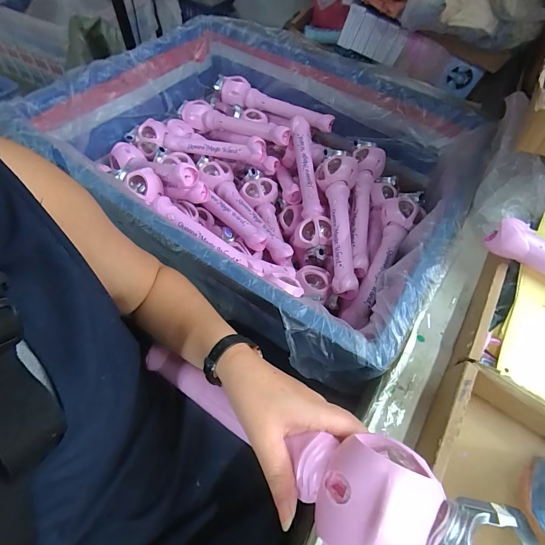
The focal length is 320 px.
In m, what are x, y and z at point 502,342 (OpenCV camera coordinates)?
(0.272, 0.082, 0.390)

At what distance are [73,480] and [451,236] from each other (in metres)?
0.518

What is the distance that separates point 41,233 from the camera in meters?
0.190

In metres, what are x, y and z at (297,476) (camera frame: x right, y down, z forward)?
(0.018, 0.152, 0.250)

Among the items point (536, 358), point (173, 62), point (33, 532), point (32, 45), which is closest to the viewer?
point (33, 532)

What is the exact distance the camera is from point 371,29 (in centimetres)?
71.1

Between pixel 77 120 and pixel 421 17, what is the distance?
0.754 meters

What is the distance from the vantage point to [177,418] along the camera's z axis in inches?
16.74

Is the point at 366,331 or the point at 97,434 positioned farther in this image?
the point at 366,331

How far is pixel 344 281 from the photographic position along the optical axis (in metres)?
0.595

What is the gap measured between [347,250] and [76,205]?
484mm

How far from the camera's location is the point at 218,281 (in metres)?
0.472

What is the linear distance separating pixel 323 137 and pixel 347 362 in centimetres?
67.8

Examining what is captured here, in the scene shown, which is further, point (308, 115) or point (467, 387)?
point (308, 115)

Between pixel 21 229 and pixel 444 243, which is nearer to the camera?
pixel 21 229

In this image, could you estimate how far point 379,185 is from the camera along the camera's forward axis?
771 millimetres

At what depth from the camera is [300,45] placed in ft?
2.426

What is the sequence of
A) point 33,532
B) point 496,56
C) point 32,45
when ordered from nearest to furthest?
point 33,532
point 496,56
point 32,45

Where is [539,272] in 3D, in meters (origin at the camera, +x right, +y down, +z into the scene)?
(0.338, -0.002, 0.411)

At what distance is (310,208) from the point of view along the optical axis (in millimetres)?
711

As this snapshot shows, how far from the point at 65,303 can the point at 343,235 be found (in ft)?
1.706

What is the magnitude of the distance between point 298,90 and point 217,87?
0.776 ft

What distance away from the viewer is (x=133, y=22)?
1.014 metres
